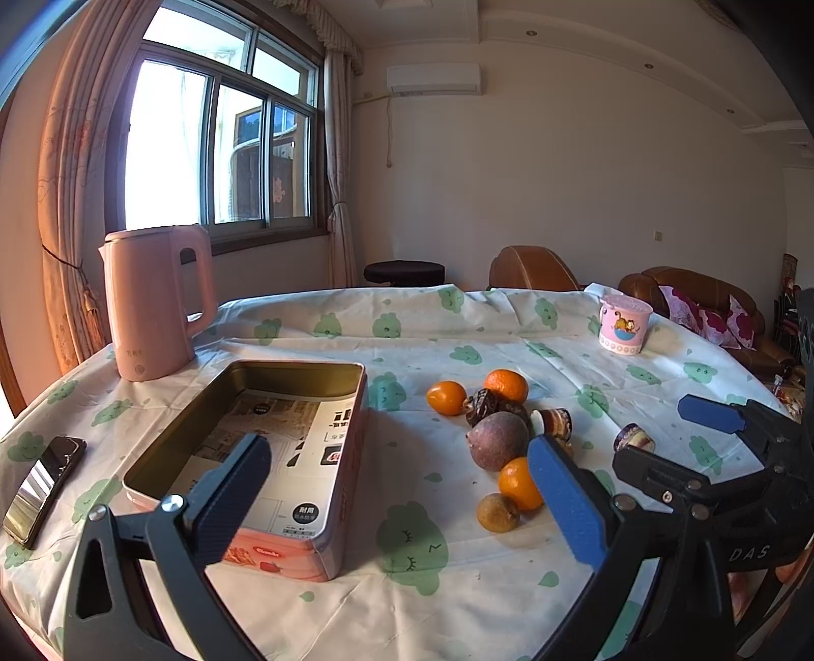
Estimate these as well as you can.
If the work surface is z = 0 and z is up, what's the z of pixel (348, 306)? Pixel (348, 306) is 0.040 m above the work surface.
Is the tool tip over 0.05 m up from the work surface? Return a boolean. true
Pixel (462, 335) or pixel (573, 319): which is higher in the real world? Of pixel (462, 335) and pixel (573, 319), pixel (573, 319) is higher.
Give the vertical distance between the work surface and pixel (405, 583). Pixel (405, 583) is 0.000 m above the work surface.
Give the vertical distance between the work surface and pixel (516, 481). Pixel (516, 481) is 0.026 m above the work surface.
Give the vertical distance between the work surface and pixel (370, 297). Relative to the work surface, the height of pixel (370, 297) is 0.050 m.
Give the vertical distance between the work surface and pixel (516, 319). Relative to the work surface, the height of pixel (516, 319) is 0.023 m.
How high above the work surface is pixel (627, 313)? Measured up from the work surface, pixel (627, 313) is at 0.070 m.
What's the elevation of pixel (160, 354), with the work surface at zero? Relative to the work surface, the height of pixel (160, 354) is 0.029 m.
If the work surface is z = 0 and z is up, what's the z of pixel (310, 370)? Relative to the work surface, the height of pixel (310, 370) is 0.034 m.
